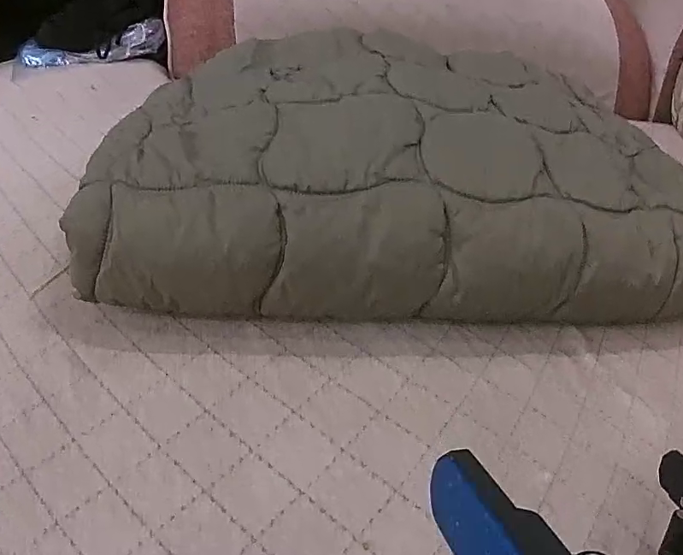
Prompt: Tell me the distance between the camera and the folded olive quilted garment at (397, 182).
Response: 296 mm

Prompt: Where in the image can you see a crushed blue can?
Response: This image doesn't seem to have a crushed blue can in it.

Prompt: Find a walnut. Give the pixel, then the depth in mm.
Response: I can't tell, because I don't see any walnut.

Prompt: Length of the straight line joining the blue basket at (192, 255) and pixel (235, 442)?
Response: I don't see the blue basket anywhere in the frame.

